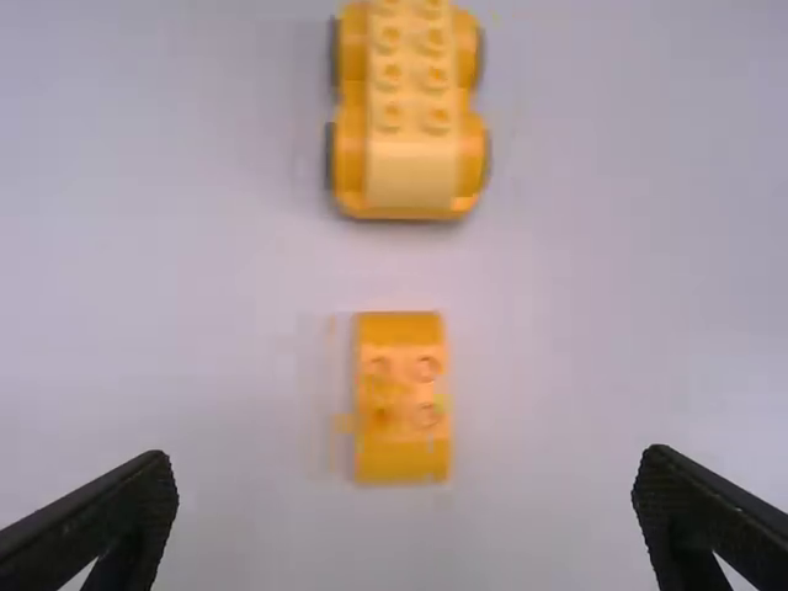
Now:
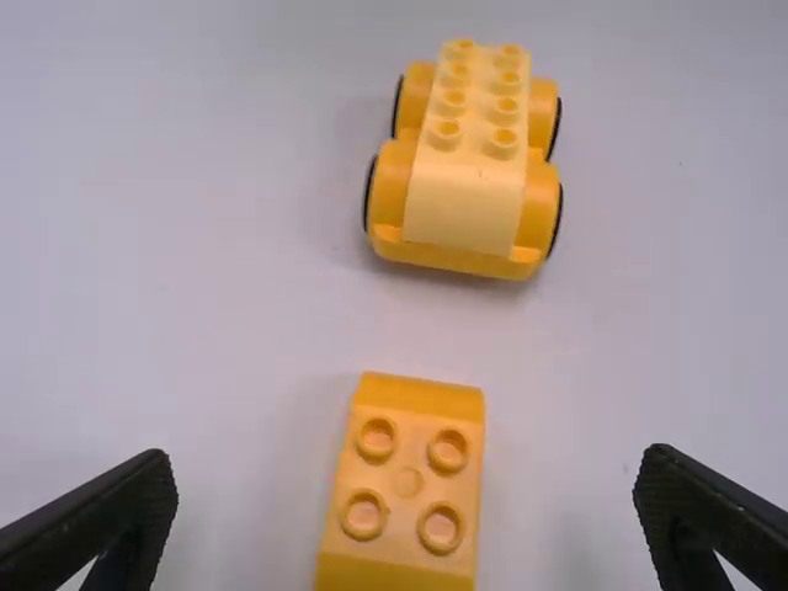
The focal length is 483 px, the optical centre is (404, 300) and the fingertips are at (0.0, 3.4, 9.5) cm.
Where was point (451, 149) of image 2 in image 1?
[397, 133]
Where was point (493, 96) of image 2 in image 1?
[424, 59]
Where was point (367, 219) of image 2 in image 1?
[332, 185]
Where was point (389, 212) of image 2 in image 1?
[350, 180]
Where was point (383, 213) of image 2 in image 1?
[345, 182]
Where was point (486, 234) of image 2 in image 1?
[431, 195]
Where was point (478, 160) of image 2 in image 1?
[420, 139]
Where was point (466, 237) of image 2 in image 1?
[415, 197]
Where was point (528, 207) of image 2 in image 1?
[461, 162]
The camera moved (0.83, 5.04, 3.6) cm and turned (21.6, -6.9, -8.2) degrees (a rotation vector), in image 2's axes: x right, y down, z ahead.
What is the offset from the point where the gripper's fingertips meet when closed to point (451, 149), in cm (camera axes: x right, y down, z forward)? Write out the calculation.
In image 1: (397, 133)
Lens distortion: small
Without the rotation = (397, 133) rotated by (-21.6, 6.9, 8.2) degrees = (465, 325)
Parallax in y = 325 − 149 = 176 px
Pixels from centre = 325 − 300 = 25 px
Depth = (focal length × move down − pixels from centre × move ahead) / parallax = (483 × 5.04 − 25 × 3.6) / 176 = (2434.32 − 90) / 176 = 2344.32 / 176 = 13.3 cm
Right of the camera = (x − centre x) × depth / focal length = (451 − 404) × 13.3 / 483 = 1.3 cm
Down from the camera = (y − centre y) × depth / focal length = (149 − 300) × 13.3 / 483 = -4.2 cm
Offset = (right, down, depth) − fingertips = (1.3, -4.2, 13.3) − (0.0, 3.4, 9.5) = (1.3, -7.6, 3.8) cm
Is that point where the fingertips would close? no
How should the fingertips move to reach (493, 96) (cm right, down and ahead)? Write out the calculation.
In image 1: (424, 59)
Lens distortion: small
Without the rotation = (424, 59) rotated by (-21.6, 6.9, 8.2) degrees = (497, 265)
Parallax in y = 265 − 96 = 169 px
Pixels from centre = 265 − 300 = -35 px
Depth = (focal length × move down − pixels from centre × move ahead) / parallax = (483 × 5.04 − (-35) × 3.6) / 169 = (2434.32 − (-126)) / 169 = 2560.32 / 169 = 15.1 cm
Right of the camera = (x − centre x) × depth / focal length = (493 − 404) × 15.1 / 483 = 2.8 cm
Down from the camera = (y − centre y) × depth / focal length = (96 − 300) × 15.1 / 483 = -6.4 cm
Offset = (right, down, depth) − fingertips = (2.8, -6.4, 15.1) − (0.0, 3.4, 9.5) = (2.8, -9.8, 5.6) cm
Is that point where the fingertips would close? no
